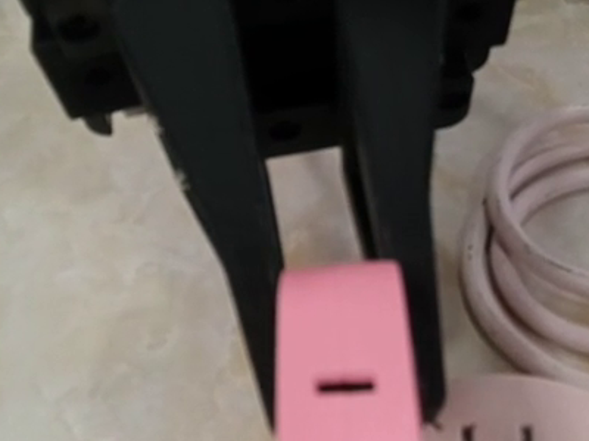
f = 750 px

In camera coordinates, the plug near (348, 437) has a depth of 0.08 m.
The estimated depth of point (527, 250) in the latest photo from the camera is 0.21 m.
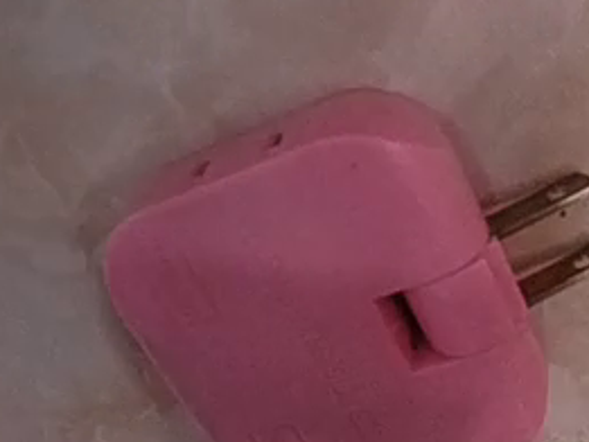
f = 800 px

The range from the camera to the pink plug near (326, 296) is 0.11 m.
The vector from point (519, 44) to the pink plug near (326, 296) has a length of 0.04 m.
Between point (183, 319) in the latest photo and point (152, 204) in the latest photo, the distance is 0.02 m.
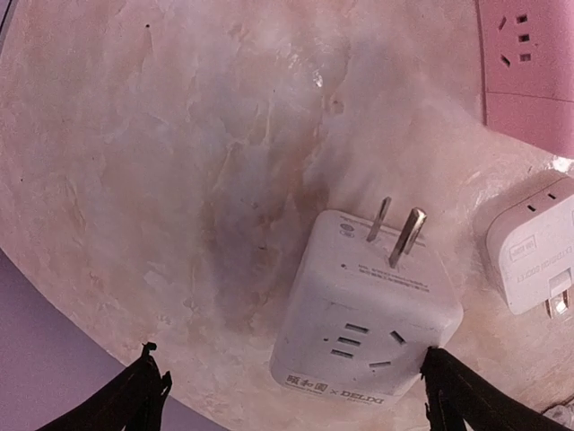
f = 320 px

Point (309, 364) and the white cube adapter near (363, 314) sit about 0.03 m from each other.
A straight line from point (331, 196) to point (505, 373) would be 0.18 m long.
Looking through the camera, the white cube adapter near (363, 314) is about 0.09 m away.
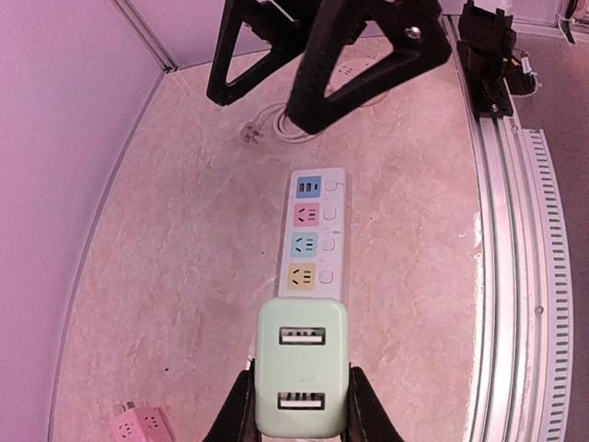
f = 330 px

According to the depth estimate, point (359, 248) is 0.42 m from the camera.
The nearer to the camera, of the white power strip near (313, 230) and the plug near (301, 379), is the plug.
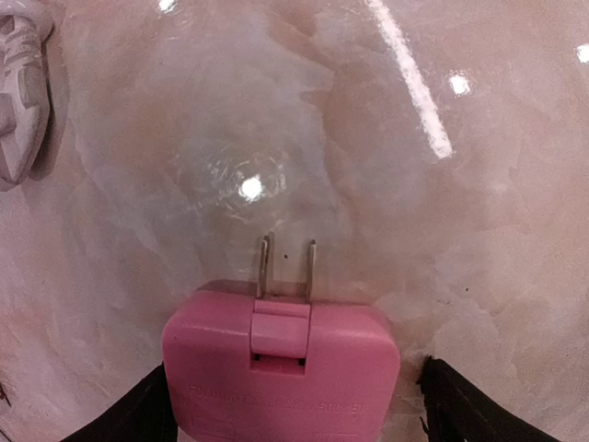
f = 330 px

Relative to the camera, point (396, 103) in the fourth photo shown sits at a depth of 0.50 m.
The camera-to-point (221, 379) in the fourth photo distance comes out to 0.40 m.
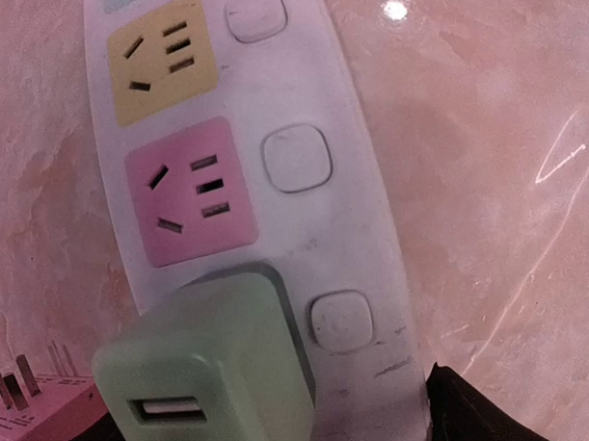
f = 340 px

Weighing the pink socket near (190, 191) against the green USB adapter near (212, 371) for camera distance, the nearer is the green USB adapter.
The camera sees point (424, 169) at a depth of 0.11 m.
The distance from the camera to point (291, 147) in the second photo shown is 0.10 m.
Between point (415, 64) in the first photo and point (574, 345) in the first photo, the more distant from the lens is point (574, 345) in the first photo.
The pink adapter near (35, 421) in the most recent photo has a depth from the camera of 0.09 m.
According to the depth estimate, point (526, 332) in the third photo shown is 0.15 m from the camera.
